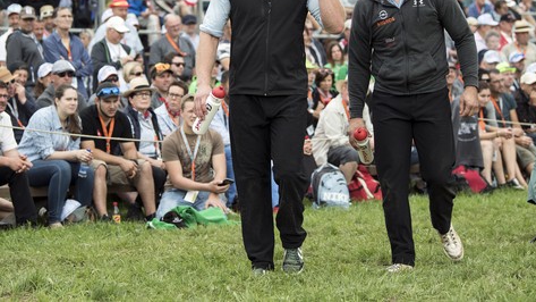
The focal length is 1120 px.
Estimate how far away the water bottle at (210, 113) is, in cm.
745.7
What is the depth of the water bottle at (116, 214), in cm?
1165.6
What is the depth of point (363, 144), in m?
8.000
